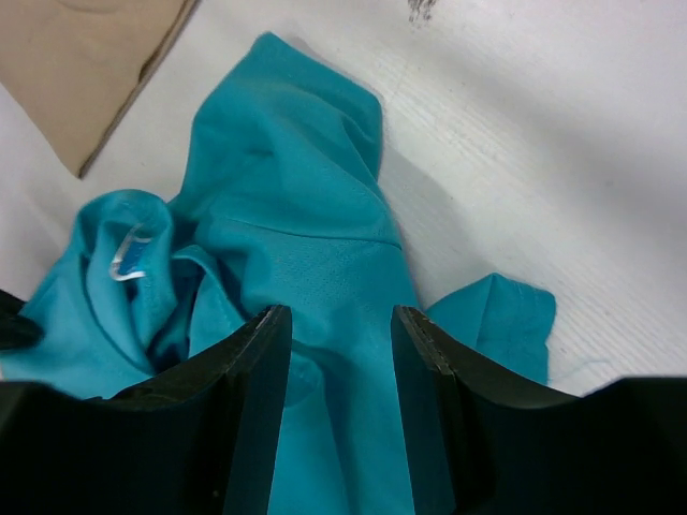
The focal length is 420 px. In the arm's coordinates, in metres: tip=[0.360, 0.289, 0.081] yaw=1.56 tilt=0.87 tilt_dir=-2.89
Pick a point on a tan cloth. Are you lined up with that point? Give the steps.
Tan cloth: at (77, 58)
Going straight down, the gripper lands at: (354, 307)
Offset right in the picture: about -0.206 m
Offset up in the picture: about 0.150 m
Picture right, in the arm's axes = (cos(yaw), sin(yaw)) = (cos(1.56), sin(1.56)) = (0.011, 1.000)
Picture up, in the arm's axes = (-sin(yaw), cos(yaw)) = (-1.000, 0.011)
Move = offset right * picture right + offset up * picture up = -0.206 * (0.011, 1.000) + 0.150 * (-1.000, 0.011) = (-0.152, -0.204) m
Target = tip + move = (0.360, 0.289) + (-0.152, -0.204) = (0.208, 0.085) m
Distance to move = sqrt((-0.152)^2 + (-0.204)^2) = 0.254 m
Lined up (within 0.02 m)? 0.254 >= 0.02, so no
